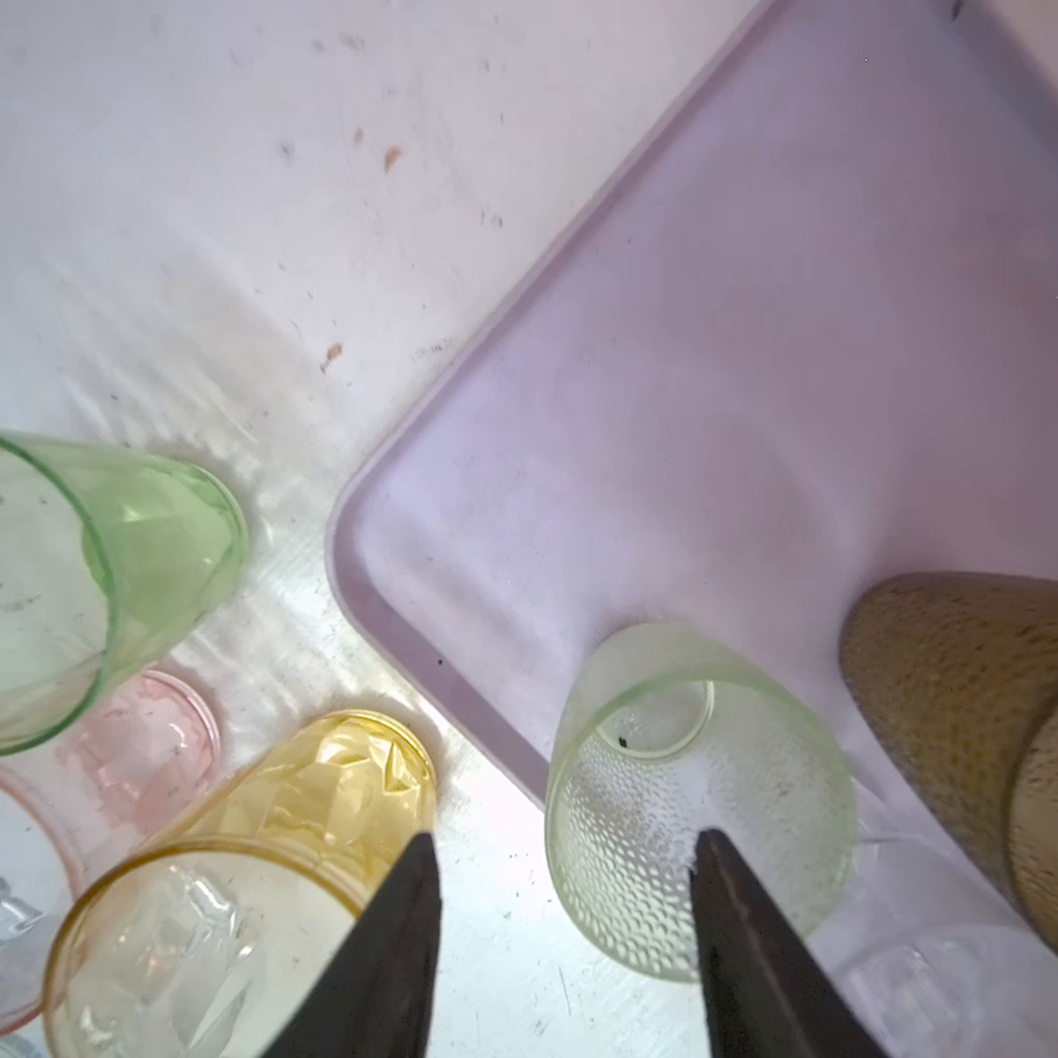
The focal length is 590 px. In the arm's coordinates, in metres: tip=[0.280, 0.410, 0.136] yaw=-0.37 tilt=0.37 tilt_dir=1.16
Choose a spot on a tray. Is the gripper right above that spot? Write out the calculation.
Tray: at (845, 320)
Spot straight below the gripper: (562, 647)
Gap right in the image ≈ 0.095 m
Gap up in the image ≈ 0.107 m
Image right, in the arm's axes = (cos(yaw), sin(yaw)) = (cos(-0.37), sin(-0.37)) = (0.932, -0.362)
Image up, in the arm's axes = (-sin(yaw), cos(yaw)) = (0.362, 0.932)
Move = gap right * image right + gap up * image up = 0.095 * (0.932, -0.362) + 0.107 * (0.362, 0.932) = (0.127, 0.065) m
Target = tip + move = (0.280, 0.410) + (0.127, 0.065) = (0.407, 0.475) m
Length of the move = sqrt(0.127^2 + 0.065^2) = 0.143 m
Lined up (within 0.02 m)? 0.143 >= 0.02, so no
